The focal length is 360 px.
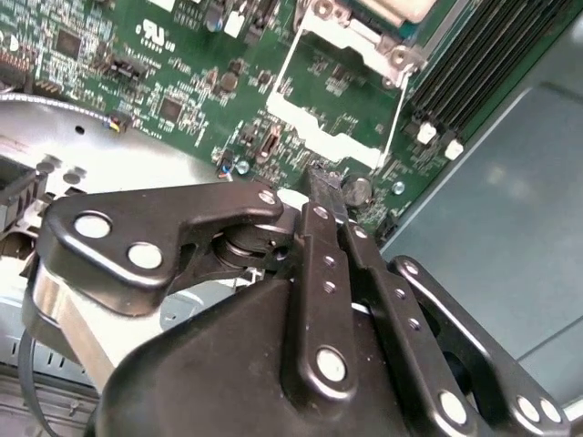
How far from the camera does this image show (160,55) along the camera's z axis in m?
0.189

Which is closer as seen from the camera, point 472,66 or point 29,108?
point 472,66

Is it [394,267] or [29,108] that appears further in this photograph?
[29,108]

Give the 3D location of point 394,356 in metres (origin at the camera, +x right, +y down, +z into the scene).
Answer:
(0.023, 0.031, 0.080)

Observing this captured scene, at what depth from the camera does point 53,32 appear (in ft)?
0.599

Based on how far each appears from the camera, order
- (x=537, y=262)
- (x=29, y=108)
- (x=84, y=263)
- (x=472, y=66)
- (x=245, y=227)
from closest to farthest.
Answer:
(x=84, y=263)
(x=245, y=227)
(x=537, y=262)
(x=472, y=66)
(x=29, y=108)

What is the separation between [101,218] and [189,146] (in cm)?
15.3

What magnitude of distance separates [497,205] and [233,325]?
16.2 cm

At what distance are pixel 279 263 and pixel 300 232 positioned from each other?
1.3 centimetres

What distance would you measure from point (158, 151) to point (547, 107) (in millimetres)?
222

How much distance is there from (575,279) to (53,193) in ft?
0.902

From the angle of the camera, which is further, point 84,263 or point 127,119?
point 127,119

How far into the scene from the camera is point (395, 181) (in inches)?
9.17

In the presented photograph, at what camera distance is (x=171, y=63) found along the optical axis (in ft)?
0.628

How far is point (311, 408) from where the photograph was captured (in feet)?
0.193

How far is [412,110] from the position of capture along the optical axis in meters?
0.198

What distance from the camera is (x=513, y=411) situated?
80 millimetres

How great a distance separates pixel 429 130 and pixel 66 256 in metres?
0.183

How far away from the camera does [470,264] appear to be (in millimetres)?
180

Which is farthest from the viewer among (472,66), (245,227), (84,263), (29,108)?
(29,108)

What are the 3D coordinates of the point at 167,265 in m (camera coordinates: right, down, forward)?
(-0.024, 0.010, 0.071)

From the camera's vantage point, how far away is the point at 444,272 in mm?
195

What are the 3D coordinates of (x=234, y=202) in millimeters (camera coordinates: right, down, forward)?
(-16, -4, 104)
